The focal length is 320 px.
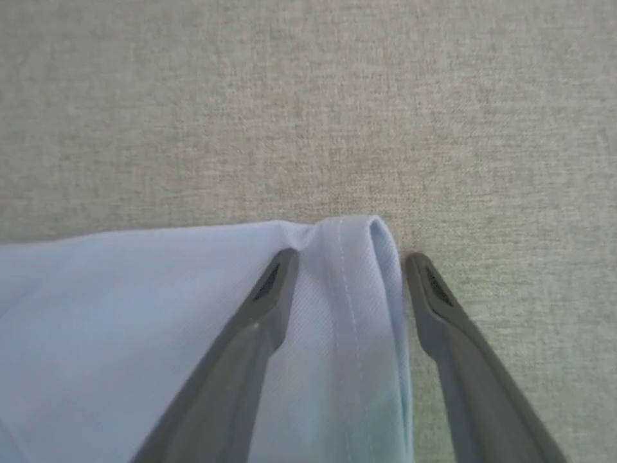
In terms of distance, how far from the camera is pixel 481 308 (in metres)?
0.090

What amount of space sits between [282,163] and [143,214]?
4.7 centimetres

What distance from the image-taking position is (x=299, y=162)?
0.100 metres

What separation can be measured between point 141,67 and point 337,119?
6.9 cm

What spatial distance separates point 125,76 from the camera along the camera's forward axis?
0.364 ft

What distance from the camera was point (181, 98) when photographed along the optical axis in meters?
0.107

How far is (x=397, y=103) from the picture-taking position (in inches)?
3.86

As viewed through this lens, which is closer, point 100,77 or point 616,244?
point 616,244

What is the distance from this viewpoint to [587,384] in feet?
0.276

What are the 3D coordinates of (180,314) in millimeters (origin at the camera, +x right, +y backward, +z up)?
(-39, -102, -26)

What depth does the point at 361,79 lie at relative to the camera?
0.100 metres

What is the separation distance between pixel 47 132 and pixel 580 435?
0.195 metres

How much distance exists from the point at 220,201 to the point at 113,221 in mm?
36

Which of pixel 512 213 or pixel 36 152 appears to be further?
pixel 36 152

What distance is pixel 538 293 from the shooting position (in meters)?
0.088

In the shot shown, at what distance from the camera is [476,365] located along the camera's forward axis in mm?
64

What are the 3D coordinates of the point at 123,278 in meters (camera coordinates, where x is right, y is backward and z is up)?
(-0.058, -0.105, -0.015)

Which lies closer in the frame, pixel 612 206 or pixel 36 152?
pixel 612 206

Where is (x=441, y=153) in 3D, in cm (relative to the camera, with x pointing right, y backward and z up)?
(4.2, -9.5, 2.4)

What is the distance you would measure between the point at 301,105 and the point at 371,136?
24mm

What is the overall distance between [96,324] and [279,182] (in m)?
0.074
